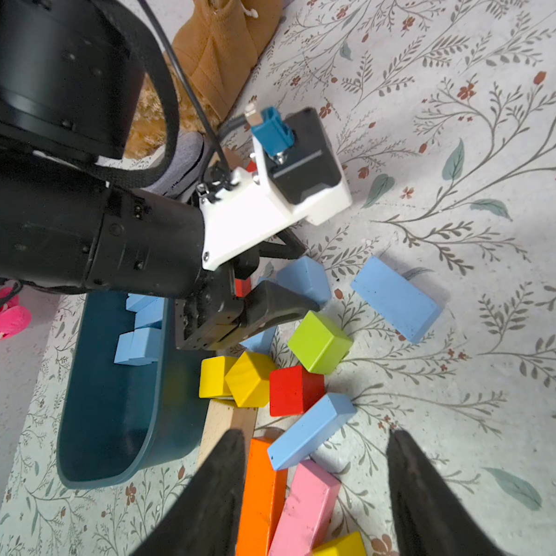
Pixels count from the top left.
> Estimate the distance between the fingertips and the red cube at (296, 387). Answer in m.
Around 0.126 m, I'd say.
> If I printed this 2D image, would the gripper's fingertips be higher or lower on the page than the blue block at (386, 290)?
In the 2D image, the gripper's fingertips appear lower than the blue block at (386, 290).
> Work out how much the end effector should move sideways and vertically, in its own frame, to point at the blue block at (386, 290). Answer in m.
You'd move 0.047 m right and 0.020 m down.
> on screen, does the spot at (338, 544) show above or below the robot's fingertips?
In the image, the spot at (338, 544) is below the robot's fingertips.
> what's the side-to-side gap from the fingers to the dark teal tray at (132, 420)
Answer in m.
Approximately 0.209 m left.
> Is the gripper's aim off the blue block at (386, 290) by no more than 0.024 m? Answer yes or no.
no
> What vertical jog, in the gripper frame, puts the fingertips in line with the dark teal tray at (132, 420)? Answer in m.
It's 0.207 m down in the gripper's frame.
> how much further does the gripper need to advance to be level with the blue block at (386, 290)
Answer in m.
Approximately 0.128 m.
